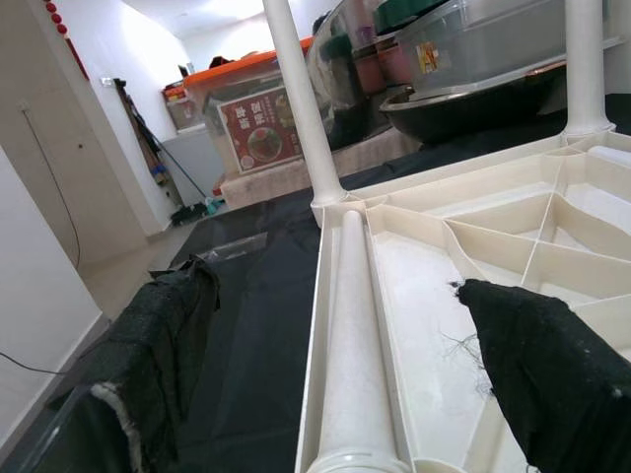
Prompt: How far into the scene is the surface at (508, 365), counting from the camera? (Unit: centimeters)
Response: 8.3 centimeters

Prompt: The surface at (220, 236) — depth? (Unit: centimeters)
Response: 64.3 centimeters

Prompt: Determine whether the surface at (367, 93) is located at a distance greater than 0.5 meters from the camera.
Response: yes

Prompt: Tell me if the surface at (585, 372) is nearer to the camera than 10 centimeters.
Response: yes

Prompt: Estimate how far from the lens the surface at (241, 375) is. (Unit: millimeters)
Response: 307 millimeters

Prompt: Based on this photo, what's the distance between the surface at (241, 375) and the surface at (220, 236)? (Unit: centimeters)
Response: 36.5 centimeters

